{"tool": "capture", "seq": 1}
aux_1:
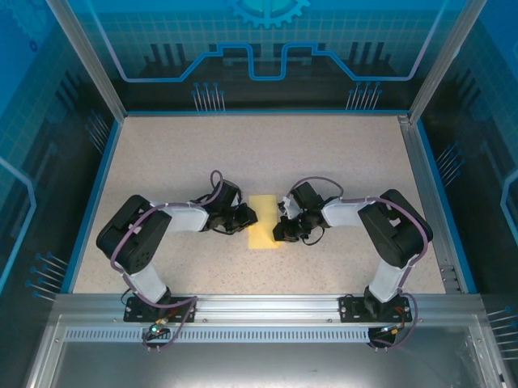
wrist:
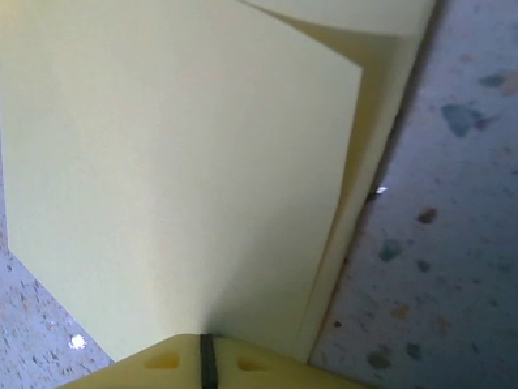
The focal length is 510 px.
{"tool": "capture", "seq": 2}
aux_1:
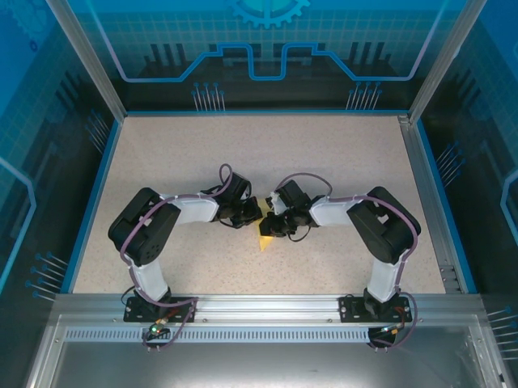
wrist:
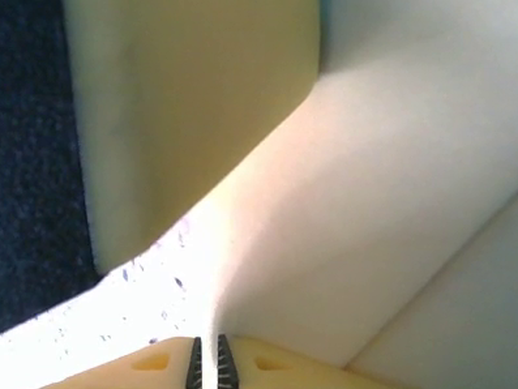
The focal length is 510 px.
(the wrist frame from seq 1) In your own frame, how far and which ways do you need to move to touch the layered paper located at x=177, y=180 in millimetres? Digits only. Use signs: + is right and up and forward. [-6, 33, 9]
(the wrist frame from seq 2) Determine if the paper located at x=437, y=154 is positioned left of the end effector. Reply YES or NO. NO
